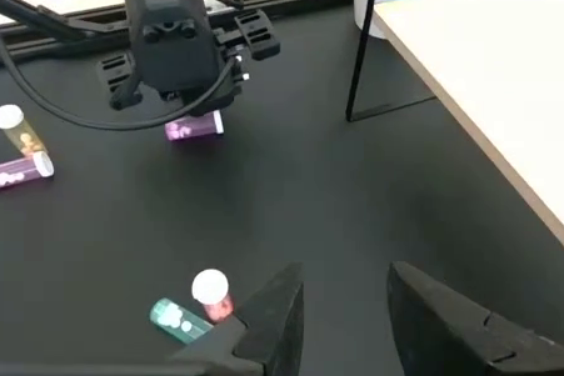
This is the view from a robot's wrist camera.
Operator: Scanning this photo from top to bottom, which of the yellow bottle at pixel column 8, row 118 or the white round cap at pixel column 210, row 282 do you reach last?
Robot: the white round cap
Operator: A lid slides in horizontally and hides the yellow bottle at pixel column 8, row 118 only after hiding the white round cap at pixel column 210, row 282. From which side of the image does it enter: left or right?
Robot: right
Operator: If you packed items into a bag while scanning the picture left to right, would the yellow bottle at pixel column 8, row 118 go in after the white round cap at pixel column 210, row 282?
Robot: no
